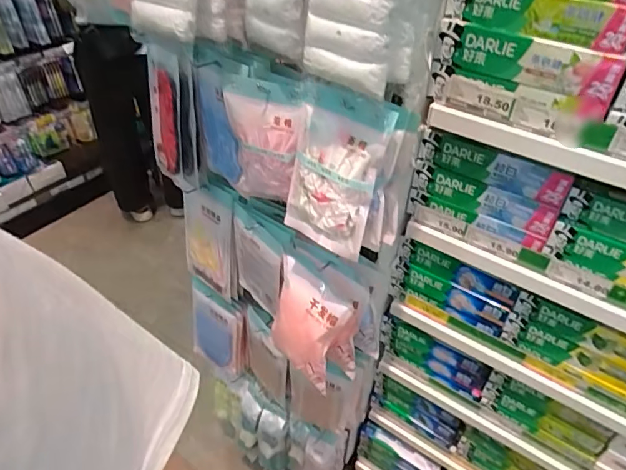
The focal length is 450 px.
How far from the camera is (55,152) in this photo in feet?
7.635

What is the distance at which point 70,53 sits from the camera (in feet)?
6.959

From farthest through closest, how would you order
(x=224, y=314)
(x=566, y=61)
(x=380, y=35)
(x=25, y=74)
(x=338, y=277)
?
1. (x=25, y=74)
2. (x=224, y=314)
3. (x=338, y=277)
4. (x=566, y=61)
5. (x=380, y=35)

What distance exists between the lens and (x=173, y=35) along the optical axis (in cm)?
55.6

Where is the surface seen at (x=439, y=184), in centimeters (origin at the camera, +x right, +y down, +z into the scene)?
(21.5, -8.6, 75.3)

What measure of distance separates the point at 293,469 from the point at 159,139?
0.959 meters

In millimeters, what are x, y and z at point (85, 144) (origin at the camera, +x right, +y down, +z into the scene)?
(-1159, -465, 2363)

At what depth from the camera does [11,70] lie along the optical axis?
2037 millimetres

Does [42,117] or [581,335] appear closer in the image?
[581,335]

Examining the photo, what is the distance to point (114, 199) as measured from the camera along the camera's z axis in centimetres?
245.1

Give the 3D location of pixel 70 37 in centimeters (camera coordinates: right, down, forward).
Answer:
(-108.7, -88.7, 208.4)

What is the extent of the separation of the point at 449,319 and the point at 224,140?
0.547 m

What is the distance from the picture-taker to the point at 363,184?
1.783ft

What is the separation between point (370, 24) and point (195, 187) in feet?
1.733

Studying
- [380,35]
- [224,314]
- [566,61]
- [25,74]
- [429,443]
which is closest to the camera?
[380,35]

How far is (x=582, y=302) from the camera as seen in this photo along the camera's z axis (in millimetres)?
696

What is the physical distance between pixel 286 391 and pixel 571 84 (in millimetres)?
918

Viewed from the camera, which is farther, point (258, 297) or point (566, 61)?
point (258, 297)

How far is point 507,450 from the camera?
101.4cm

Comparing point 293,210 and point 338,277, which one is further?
point 338,277

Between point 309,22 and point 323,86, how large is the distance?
93 millimetres

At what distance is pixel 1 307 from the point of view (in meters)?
0.188

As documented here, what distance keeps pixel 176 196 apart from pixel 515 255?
79.52 inches
